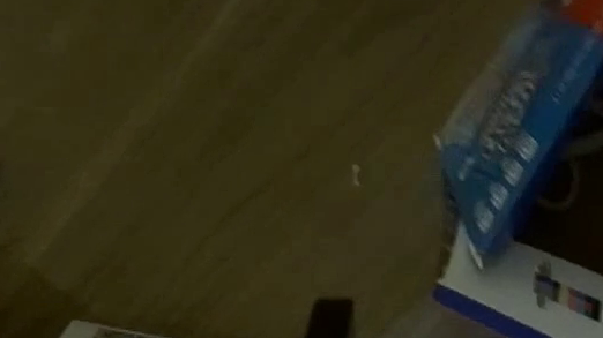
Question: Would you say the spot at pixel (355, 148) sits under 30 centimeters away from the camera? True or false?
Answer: false

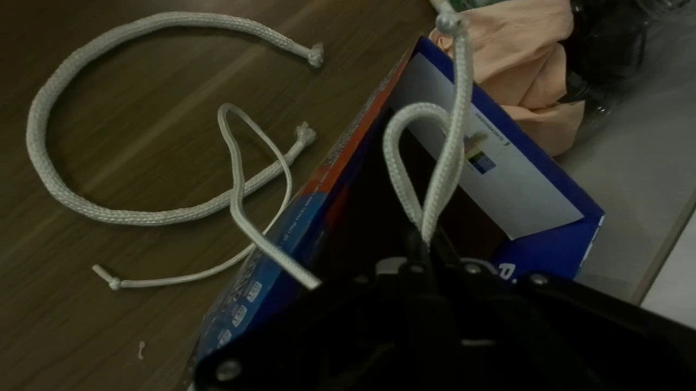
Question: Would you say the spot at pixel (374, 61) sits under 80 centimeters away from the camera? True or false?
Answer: true

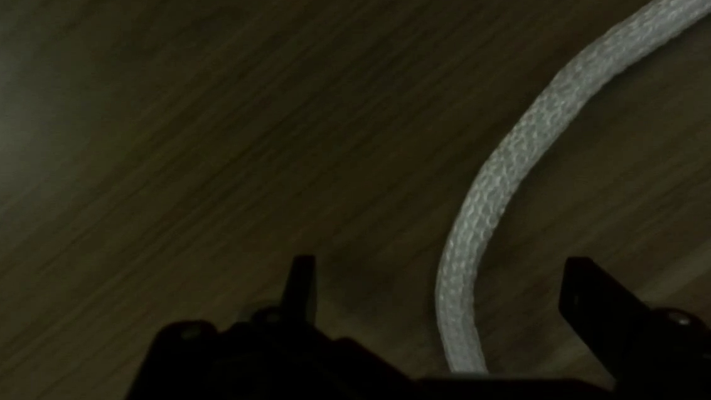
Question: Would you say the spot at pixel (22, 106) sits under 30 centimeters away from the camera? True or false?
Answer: true

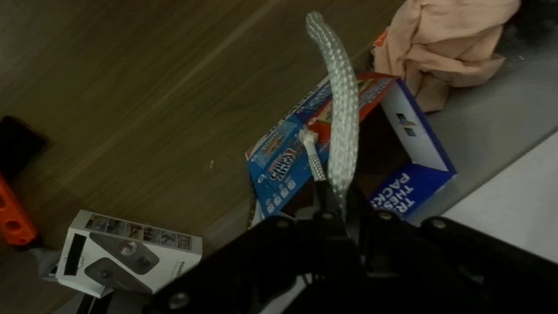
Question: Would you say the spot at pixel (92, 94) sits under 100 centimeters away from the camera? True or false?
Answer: true

